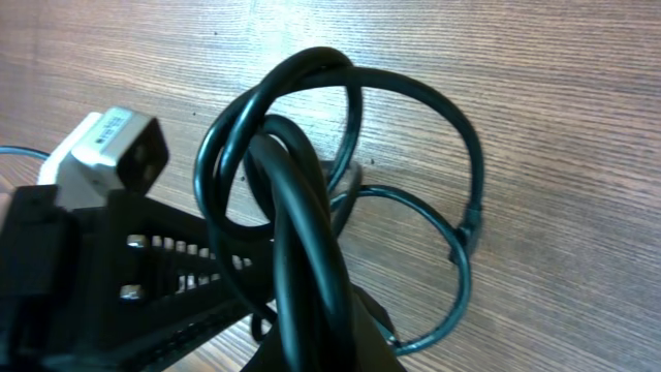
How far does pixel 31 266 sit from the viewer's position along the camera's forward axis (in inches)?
4.60

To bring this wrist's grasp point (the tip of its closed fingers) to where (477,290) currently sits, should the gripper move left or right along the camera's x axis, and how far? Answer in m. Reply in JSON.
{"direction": "right", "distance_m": 0.092}

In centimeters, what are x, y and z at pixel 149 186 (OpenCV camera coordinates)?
(-11.1, 0.1, 20.8)

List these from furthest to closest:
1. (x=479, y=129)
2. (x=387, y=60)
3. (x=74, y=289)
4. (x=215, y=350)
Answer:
(x=215, y=350)
(x=387, y=60)
(x=479, y=129)
(x=74, y=289)

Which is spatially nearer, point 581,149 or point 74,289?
point 74,289

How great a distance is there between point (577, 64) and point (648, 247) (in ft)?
0.325

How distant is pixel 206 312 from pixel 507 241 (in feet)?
0.547

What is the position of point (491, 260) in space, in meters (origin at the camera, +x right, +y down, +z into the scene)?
(0.098, 0.045, 0.199)

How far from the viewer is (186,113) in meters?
0.313

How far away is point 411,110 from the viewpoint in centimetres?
21.6

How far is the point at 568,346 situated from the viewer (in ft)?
0.601

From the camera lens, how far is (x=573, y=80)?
0.176 meters

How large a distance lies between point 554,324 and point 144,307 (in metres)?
0.208

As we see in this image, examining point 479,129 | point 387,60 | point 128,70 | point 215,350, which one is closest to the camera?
point 479,129

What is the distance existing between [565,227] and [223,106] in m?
0.262

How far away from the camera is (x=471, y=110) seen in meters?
0.200

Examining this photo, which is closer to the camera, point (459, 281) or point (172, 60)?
point (459, 281)

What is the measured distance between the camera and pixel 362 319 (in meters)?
0.073

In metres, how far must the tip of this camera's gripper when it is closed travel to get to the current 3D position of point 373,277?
0.146

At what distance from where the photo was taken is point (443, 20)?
205 mm

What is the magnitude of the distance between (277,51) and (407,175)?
141 millimetres

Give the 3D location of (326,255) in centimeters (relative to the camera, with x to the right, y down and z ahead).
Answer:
(0.0, 1.4, 6.5)

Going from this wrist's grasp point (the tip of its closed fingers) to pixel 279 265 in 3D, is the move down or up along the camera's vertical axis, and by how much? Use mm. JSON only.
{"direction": "up", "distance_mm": 19}

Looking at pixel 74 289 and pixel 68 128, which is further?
pixel 68 128

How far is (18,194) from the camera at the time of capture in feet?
0.425

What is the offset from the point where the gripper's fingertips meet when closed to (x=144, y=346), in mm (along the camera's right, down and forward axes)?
(-68, 26, 29)
